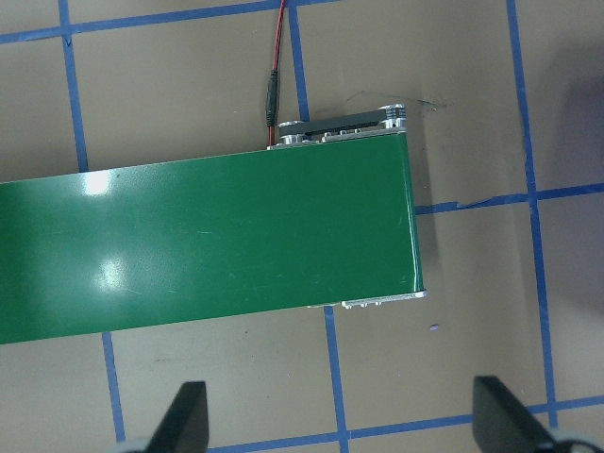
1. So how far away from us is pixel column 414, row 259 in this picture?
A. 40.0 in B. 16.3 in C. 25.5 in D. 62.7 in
B
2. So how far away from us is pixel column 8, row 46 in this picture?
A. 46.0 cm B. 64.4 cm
A
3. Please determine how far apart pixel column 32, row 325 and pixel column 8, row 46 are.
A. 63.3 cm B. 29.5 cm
B
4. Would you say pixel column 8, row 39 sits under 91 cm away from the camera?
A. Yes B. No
A
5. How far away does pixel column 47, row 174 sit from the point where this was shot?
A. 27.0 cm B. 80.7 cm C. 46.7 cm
C
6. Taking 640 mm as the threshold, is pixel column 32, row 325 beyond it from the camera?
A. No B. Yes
A
